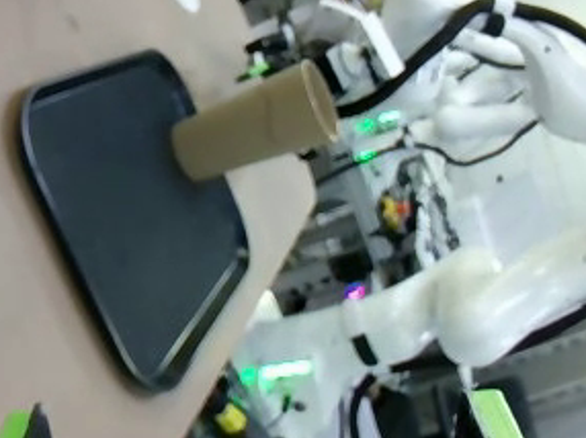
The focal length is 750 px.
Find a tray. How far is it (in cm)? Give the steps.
Location: (128, 224)
Endpoints: (82, 75), (198, 346)
Span in pixels = sqrt((198 - 82)^2 + (346 - 75)^2) = 295 px
Physical span ≈ 26.1 cm
Depth = focal length * physical span / span in pixels = 750 * 26.1 / 295 = 66.4 cm
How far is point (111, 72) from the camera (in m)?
0.698
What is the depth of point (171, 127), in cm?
77.6
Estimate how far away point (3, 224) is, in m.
0.487
